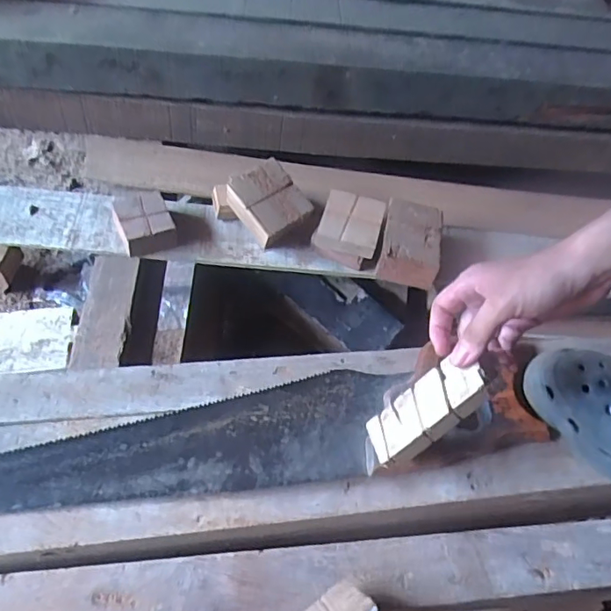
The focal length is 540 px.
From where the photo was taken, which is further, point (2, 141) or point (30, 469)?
point (2, 141)

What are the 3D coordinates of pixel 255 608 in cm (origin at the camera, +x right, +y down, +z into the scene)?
(-3.7, 22.6, 40.5)

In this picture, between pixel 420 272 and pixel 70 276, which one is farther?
pixel 70 276

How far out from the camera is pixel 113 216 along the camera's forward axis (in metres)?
0.776

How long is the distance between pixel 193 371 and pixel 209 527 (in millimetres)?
145

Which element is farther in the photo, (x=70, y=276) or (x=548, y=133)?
(x=70, y=276)

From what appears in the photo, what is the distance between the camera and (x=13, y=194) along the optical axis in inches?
32.38

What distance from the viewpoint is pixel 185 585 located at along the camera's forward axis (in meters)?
0.406

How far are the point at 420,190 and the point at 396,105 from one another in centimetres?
15.5

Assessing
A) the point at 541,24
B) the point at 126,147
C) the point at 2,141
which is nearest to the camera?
the point at 126,147

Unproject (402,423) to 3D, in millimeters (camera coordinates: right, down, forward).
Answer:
(75, 92, 422)

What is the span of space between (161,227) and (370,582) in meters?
0.531

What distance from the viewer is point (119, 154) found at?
0.905 m

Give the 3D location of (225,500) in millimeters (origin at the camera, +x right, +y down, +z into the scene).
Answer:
(-65, 159, 442)

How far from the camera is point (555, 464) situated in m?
0.498

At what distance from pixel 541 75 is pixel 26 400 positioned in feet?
3.010

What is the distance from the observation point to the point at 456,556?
0.438 meters

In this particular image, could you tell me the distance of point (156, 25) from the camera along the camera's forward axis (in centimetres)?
87.4

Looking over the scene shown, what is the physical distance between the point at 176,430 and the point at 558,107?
2.789 ft

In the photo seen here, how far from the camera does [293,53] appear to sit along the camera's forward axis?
847 mm

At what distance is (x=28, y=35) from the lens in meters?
0.802

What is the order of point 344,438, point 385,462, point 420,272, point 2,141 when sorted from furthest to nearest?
point 2,141 > point 420,272 > point 344,438 > point 385,462

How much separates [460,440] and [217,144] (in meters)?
0.681
